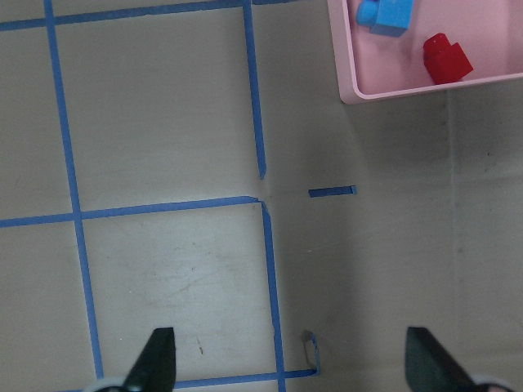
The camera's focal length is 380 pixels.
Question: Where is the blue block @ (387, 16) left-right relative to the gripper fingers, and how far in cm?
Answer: 12.4 centimeters right

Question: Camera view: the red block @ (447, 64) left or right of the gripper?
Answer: right

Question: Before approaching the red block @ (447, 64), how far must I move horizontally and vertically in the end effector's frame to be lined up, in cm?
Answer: 19.5 centimeters right, 17.7 centimeters up

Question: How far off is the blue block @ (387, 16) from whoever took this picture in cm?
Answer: 42.4 centimeters

